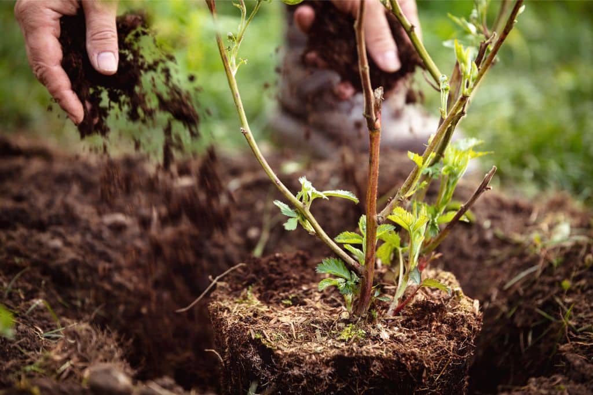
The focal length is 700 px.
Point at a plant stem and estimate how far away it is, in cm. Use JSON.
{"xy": [424, 157], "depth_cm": 48.5}
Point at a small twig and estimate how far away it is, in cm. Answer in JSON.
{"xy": [461, 212], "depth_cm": 52.2}
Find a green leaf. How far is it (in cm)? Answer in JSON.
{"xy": [334, 268], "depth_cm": 48.5}
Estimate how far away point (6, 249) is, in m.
0.654
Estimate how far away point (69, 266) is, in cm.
66.5
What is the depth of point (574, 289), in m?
0.594
